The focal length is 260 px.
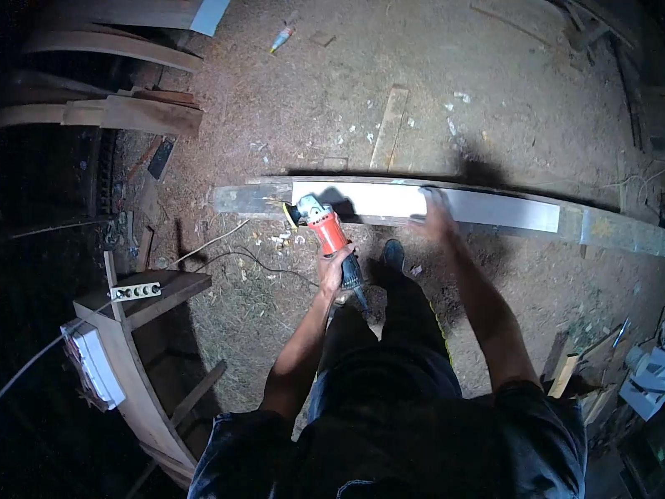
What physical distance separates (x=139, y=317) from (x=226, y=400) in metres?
1.083

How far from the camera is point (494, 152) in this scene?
3.327 ft

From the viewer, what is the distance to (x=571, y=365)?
78.6 centimetres

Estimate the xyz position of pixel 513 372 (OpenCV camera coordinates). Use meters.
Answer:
(0.229, 0.161, 0.241)

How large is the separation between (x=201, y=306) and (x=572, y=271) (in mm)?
2365

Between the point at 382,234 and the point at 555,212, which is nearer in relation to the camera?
the point at 555,212

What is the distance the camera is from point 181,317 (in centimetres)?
145.4

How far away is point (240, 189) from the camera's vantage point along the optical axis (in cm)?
81.1

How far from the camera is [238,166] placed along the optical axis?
4.267ft

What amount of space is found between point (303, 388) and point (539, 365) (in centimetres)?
175.5

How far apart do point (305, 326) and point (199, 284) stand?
1070 mm

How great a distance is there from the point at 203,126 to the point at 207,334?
1.304 metres

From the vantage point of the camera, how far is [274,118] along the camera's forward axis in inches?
47.66

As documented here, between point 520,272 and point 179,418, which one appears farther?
point 520,272

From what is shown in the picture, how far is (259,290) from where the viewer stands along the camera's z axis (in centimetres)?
140.4

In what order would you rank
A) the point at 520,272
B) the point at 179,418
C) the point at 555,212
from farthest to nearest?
the point at 520,272, the point at 179,418, the point at 555,212

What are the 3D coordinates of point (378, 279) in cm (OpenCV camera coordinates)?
(23.4, 15.4, 129.8)

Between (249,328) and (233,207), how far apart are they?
89.8 centimetres

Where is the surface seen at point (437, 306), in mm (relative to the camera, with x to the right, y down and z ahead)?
(567, 311, 1290)

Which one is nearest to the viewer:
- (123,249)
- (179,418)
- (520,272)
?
(179,418)

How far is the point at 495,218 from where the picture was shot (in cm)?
66.9

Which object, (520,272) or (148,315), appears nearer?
(148,315)

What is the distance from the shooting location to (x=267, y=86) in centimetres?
117.5
